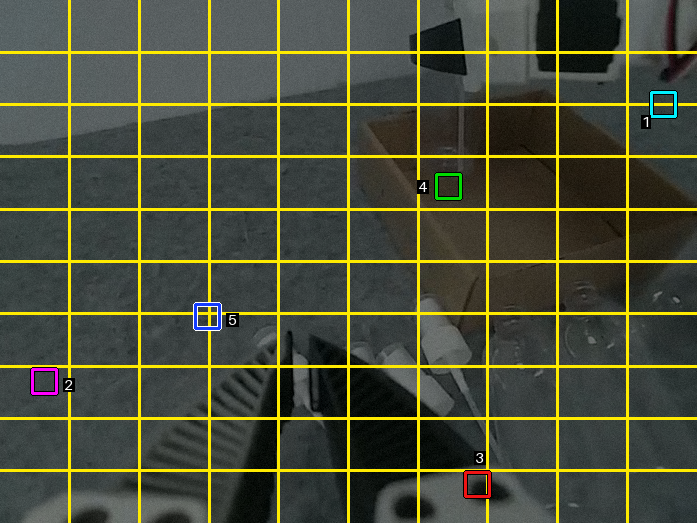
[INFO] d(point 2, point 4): 323 mm
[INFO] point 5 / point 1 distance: 476 mm
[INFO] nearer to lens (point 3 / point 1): point 3
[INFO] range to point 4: 417 mm
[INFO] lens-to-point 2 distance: 292 mm
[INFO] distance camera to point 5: 321 mm
